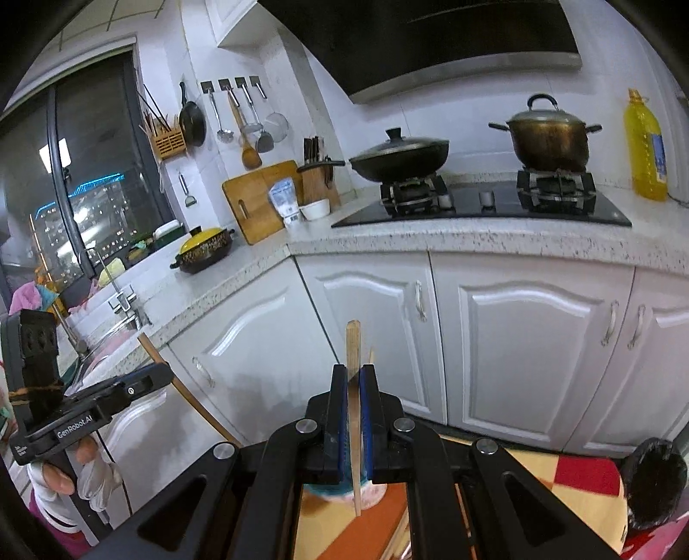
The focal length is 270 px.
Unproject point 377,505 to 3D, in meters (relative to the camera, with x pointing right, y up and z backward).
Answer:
(0.045, -0.300, -0.315)

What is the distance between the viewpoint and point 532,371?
20.13 inches

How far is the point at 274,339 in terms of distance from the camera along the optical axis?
0.809m

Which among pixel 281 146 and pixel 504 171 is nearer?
pixel 504 171

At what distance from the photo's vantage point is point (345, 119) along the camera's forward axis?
3.257 ft

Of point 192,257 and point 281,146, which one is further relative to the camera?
point 281,146

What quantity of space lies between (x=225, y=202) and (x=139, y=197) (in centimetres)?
48.3

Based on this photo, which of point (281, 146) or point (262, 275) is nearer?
point (262, 275)

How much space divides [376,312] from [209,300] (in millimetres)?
453

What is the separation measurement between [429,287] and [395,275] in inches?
3.51

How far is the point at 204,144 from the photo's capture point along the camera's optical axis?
85.9cm

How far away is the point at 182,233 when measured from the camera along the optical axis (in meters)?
1.017

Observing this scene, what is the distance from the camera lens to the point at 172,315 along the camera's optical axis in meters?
0.564

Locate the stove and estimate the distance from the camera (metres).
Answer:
(482, 211), 0.474 metres

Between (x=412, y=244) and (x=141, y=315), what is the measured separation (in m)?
0.874

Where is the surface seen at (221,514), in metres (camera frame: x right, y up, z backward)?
(-0.031, -0.052, -0.045)

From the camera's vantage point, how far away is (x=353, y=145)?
41.62 inches

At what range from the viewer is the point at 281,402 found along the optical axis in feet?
2.793
